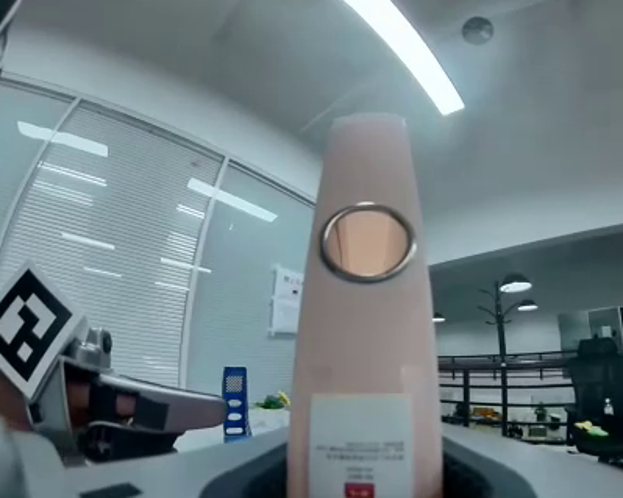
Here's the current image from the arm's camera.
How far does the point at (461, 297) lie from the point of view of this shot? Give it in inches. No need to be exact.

180

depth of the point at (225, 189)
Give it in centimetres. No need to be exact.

169

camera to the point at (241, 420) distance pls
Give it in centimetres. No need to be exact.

77

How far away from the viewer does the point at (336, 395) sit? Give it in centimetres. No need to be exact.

7

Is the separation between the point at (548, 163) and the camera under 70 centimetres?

no

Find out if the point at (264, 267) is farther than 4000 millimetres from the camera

no

